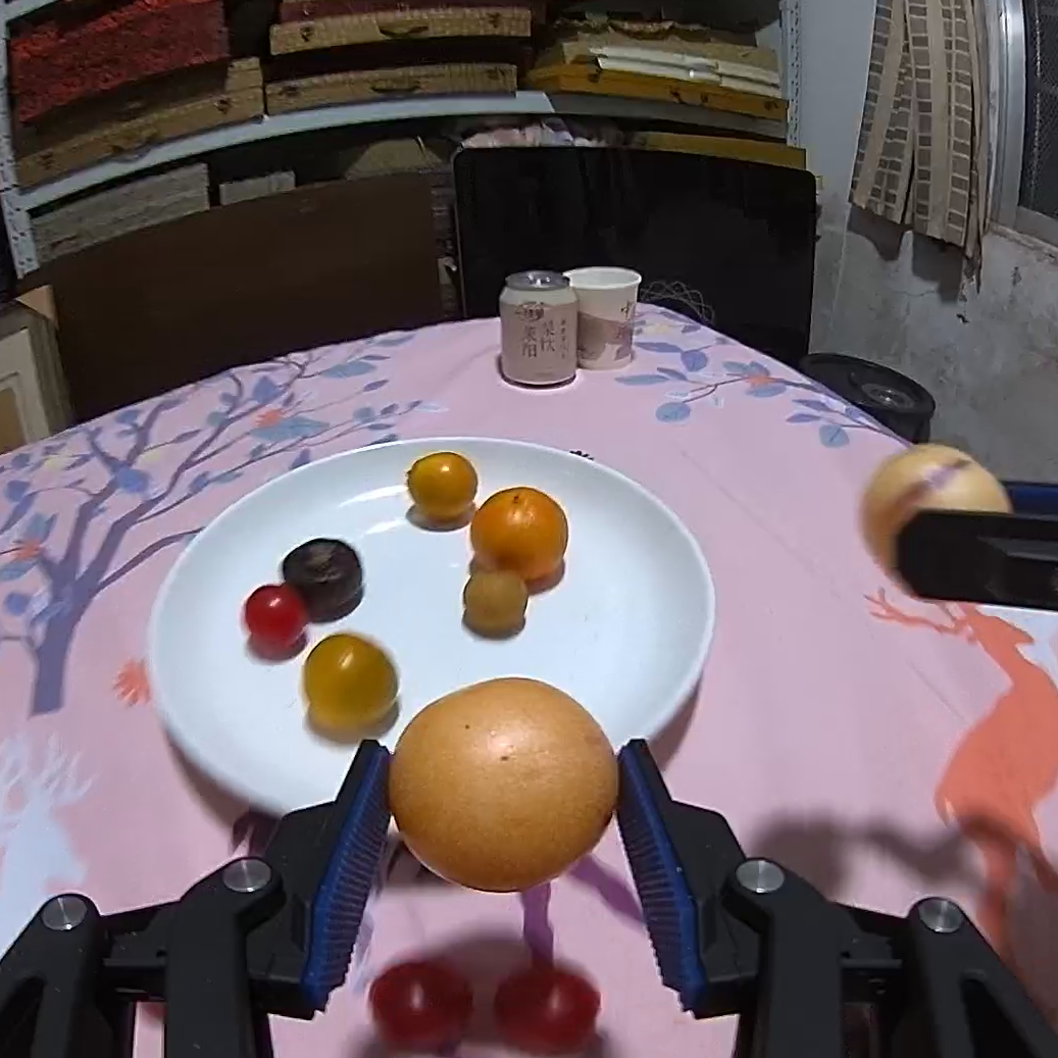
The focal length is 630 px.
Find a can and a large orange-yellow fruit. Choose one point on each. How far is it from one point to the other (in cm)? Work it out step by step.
Can: pixel (539, 326), depth ≈ 47.4 cm
Large orange-yellow fruit: pixel (503, 784), depth ≈ 10.4 cm
Offset across the image ≈ 25.6 cm
Depth offset = 47.4 − 10.4 = 37.0 cm
Total distance = √(offset across the image² + depth offset²) = √(25.6² + 37.0²) = 45.0 cm
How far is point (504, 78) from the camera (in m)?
0.992
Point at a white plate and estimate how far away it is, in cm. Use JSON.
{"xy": [644, 636], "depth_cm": 27.7}
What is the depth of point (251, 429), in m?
0.472
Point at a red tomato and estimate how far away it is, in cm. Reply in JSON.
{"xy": [273, 612], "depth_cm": 26.7}
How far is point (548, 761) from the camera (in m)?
0.106
